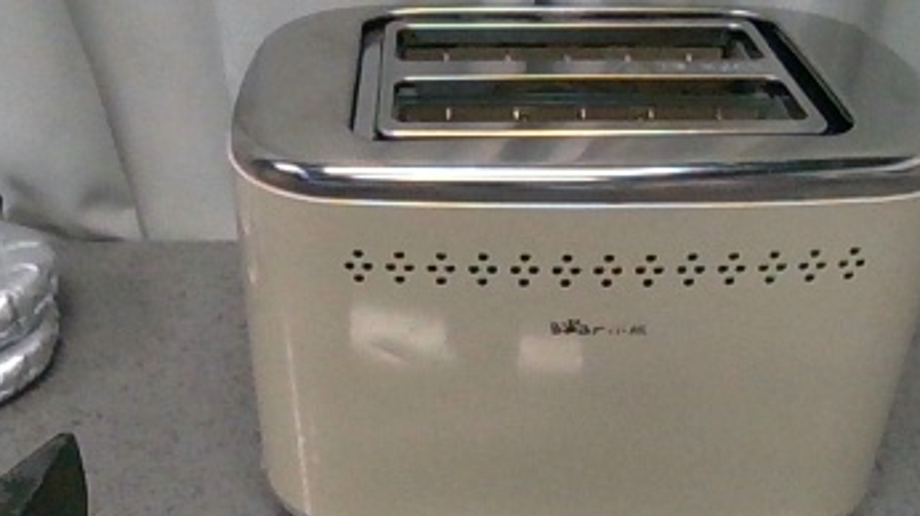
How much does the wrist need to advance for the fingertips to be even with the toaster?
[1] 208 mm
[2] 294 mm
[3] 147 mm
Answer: 1
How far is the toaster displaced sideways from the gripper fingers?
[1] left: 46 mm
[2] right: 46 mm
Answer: 2
